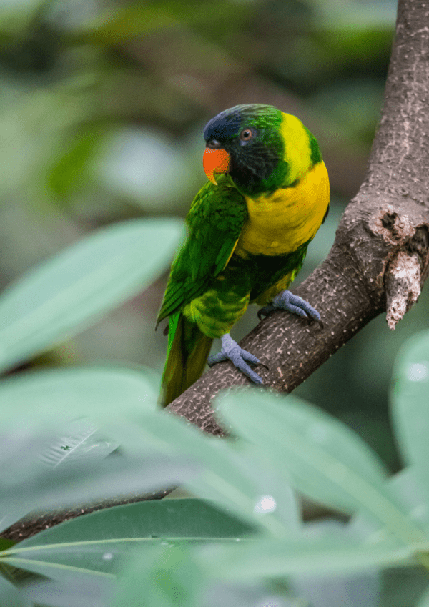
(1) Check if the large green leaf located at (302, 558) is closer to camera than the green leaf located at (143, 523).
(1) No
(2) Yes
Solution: (2) Yes
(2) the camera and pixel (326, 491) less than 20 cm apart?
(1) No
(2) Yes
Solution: (1) No
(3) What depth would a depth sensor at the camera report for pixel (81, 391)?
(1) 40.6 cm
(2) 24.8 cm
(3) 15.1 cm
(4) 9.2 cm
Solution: (1) 40.6 cm
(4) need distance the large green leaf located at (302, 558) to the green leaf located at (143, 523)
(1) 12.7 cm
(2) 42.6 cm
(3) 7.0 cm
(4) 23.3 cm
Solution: (1) 12.7 cm
